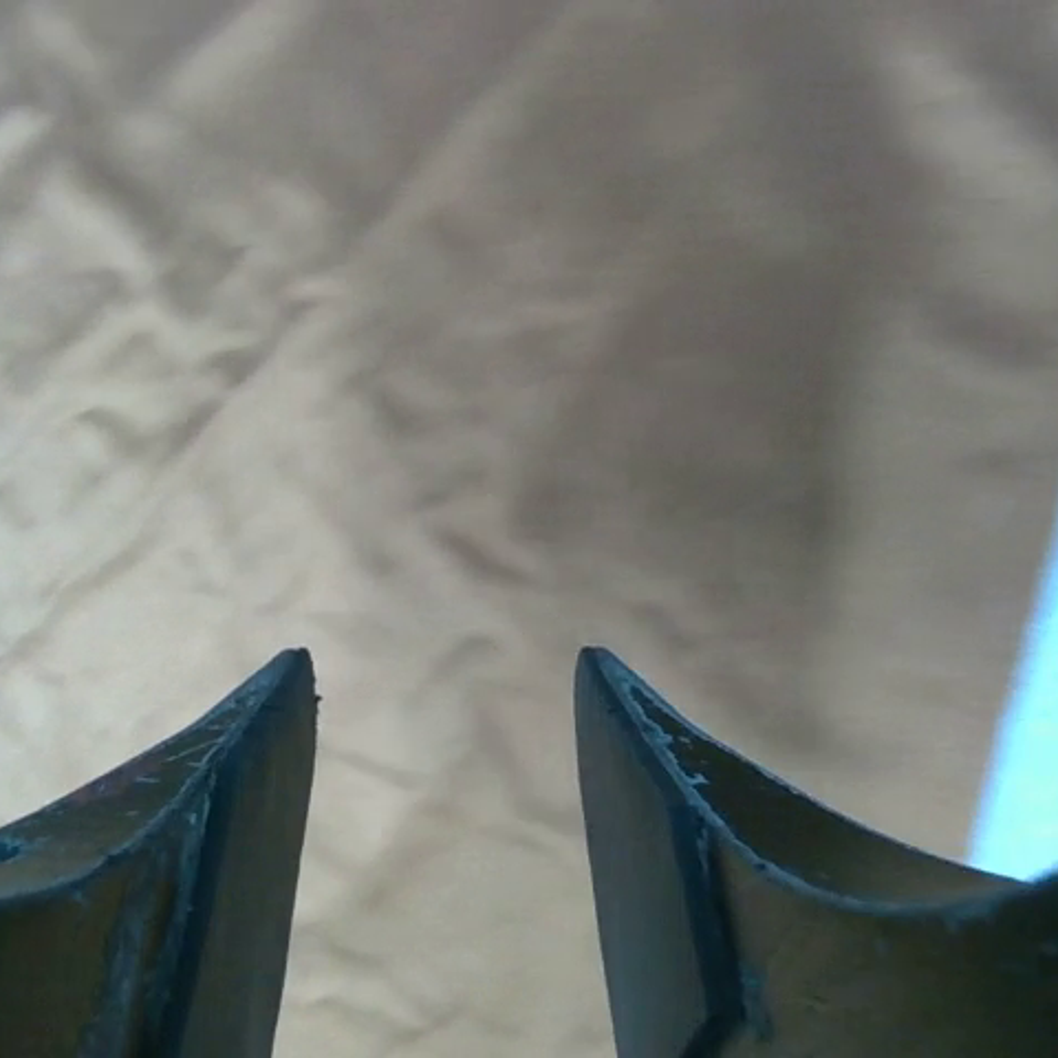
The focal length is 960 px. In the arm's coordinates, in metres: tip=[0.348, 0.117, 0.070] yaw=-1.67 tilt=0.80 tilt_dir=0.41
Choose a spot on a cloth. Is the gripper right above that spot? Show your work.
Cloth: pixel (439, 340)
Where the gripper would land: (567, 589)
Gap right in the picture ≈ -0.028 m
Gap up in the picture ≈ 0.050 m
Picture right, in the arm's axes = (cos(yaw), sin(yaw)) = (cos(-1.67), sin(-1.67)) = (-0.099, -0.995)
Picture up, in the arm's axes = (-sin(yaw), cos(yaw)) = (0.995, -0.099)
Move = gap right × picture right + gap up × picture up = -0.028 × (-0.099, -0.995) + 0.050 × (0.995, -0.099) = (0.053, 0.023) m
Goal = tip + move = (0.348, 0.117) + (0.053, 0.023) = (0.401, 0.140) m
Distance to move = √(0.053² + 0.023²) = 0.058 m
Lined up (within 0.02 m)? 0.058 ≥ 0.02, so no
